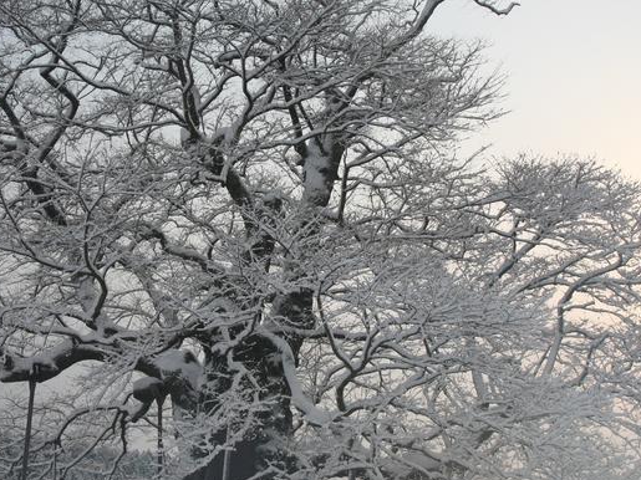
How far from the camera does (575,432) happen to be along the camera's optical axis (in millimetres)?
13275

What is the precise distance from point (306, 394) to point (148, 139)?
4637mm

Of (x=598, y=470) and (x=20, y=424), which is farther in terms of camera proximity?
(x=20, y=424)

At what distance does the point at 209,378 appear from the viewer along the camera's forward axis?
1517 centimetres

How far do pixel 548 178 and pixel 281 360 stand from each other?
585 centimetres

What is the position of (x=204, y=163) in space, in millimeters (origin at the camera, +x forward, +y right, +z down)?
(15121, -1890, -1249)

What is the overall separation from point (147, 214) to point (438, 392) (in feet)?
16.6

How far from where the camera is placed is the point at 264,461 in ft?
49.0

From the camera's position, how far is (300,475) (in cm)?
1297

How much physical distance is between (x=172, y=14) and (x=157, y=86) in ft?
3.72

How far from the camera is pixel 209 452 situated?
14.7 meters

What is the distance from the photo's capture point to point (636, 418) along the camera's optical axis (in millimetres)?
15868

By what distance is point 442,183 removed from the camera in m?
16.0

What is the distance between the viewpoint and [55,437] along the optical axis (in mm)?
17099

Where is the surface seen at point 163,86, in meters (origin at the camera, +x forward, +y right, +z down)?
(14.58, -2.47, -2.42)

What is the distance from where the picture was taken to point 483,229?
16.2 m

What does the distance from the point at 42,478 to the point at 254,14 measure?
10097 mm

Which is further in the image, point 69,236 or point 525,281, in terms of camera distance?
point 525,281

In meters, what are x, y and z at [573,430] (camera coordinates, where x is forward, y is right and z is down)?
(13.20, 3.50, 2.66)

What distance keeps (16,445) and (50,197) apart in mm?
6324
